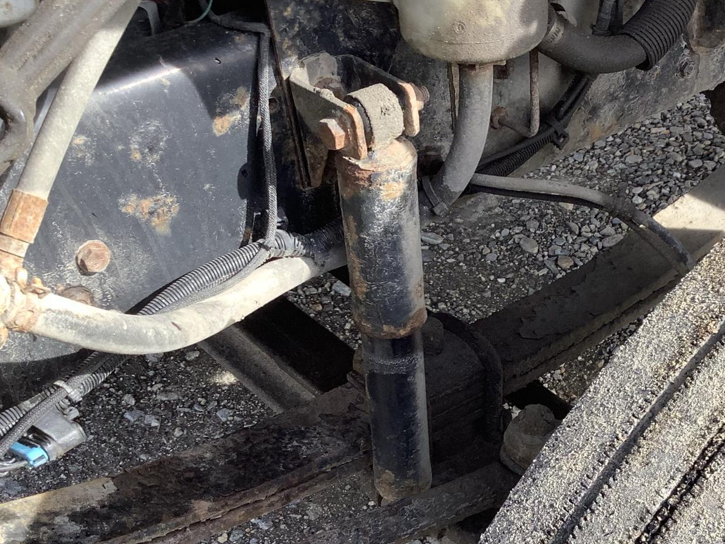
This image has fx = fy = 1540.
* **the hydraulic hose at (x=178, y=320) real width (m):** 0.03
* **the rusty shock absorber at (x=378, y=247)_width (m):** 0.07
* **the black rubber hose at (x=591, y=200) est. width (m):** 0.02
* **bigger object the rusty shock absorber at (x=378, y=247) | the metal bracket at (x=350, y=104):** rusty shock absorber
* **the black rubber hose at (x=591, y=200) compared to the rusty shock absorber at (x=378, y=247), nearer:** rusty shock absorber
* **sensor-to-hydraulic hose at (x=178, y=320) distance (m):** 1.39
